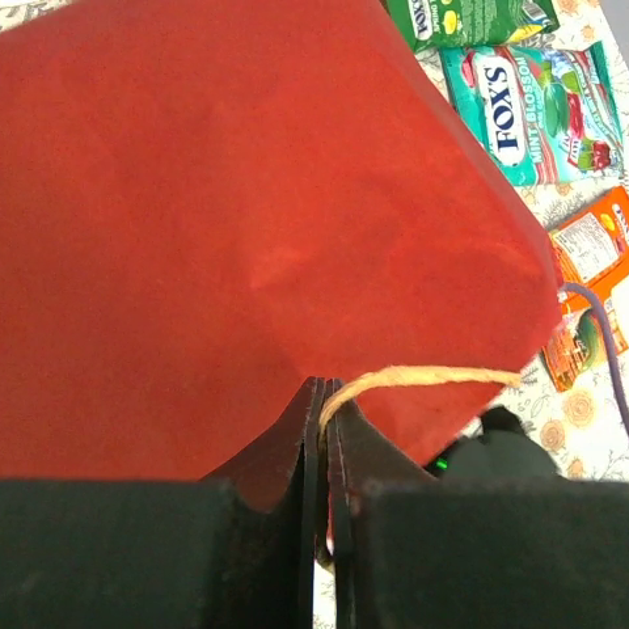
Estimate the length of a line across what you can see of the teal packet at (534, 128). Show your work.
True span ≈ 12.4 cm
Edge pixels: (527, 48), (539, 183)
Span in the image = √((539 - 527)² + (183 - 48)²) = 136 px
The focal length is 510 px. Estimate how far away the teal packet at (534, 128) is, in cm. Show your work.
Distance = focal length · true span / span in the image = 510 · 12.4 / 136 = 46.5 cm
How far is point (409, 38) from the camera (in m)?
0.428
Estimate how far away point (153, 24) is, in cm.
20.6
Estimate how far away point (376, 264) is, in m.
0.199
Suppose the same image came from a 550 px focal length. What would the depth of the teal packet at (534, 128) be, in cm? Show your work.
Distance = focal length · true span / span in the image = 550 · 12.4 / 136 = 50.1 cm
